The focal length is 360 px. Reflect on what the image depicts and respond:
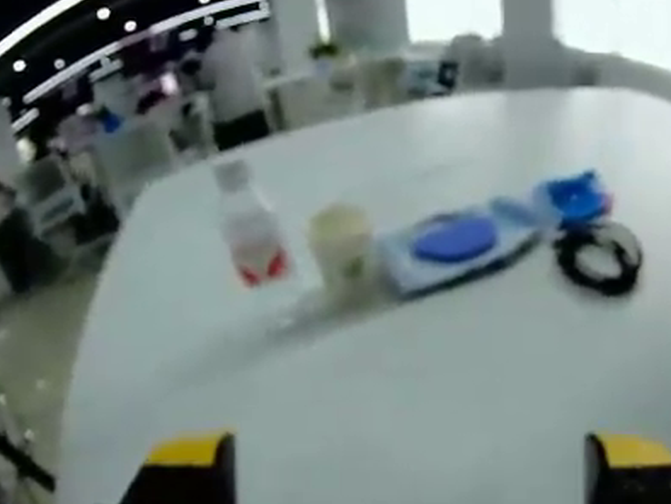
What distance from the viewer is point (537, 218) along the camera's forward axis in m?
0.393

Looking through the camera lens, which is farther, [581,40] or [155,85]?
[155,85]

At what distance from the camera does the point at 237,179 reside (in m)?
0.292

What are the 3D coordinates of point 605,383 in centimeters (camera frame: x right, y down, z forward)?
(21.4, 10.4, 21.8)

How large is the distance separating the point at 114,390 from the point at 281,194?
44.1 centimetres

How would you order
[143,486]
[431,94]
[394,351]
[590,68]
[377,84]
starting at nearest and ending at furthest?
[143,486] < [394,351] < [590,68] < [431,94] < [377,84]

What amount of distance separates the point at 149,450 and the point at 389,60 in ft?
10.961

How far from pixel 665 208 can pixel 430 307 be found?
1.486 feet

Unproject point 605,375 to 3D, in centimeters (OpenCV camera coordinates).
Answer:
(21.8, 9.9, 22.3)

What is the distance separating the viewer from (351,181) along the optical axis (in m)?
0.646

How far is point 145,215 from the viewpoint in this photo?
2.554ft

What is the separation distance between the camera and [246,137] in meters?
2.650

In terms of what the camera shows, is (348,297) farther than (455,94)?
No

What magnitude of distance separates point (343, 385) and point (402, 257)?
0.561 ft

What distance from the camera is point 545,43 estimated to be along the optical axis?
132.0 cm

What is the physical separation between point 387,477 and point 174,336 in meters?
0.292

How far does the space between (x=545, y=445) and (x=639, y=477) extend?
175 millimetres

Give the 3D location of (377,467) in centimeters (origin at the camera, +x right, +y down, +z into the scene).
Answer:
(2.4, 14.9, 22.0)

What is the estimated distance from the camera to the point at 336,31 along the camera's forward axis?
5387 millimetres

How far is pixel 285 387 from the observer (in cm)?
30.0

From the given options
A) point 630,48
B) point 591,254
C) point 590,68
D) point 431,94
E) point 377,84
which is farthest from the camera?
point 377,84

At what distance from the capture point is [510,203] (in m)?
0.438
